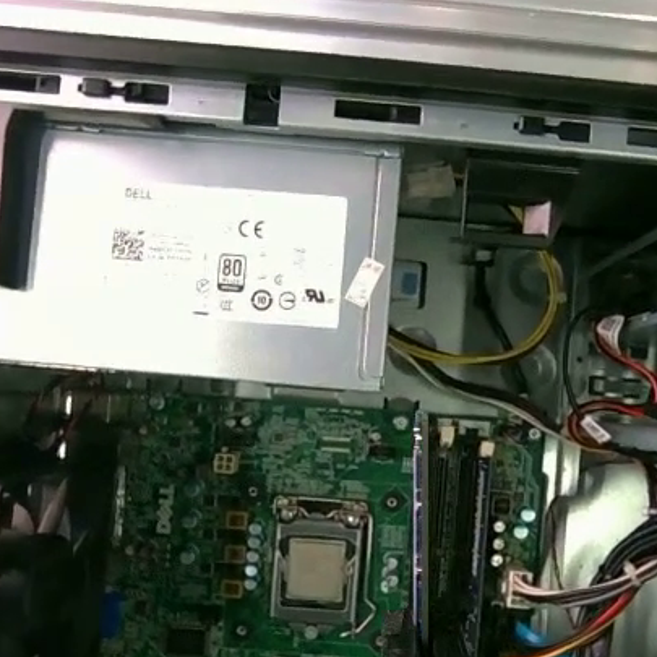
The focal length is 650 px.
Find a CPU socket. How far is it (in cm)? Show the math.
Position in the image: (317, 562)
Edges: (318, 624), (322, 500)
Size in the image = √((322 - 318)² + (624 - 500)²) = 124 px
True size ≈ 6.5 cm
Distance = focal length × true size / size in the image = 650 × 6.5 / 124 = 34.1 cm
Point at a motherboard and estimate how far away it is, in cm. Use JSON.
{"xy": [260, 555], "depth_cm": 34.5}
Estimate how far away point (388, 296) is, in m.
0.207
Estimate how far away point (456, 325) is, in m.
0.359
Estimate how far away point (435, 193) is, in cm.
27.6
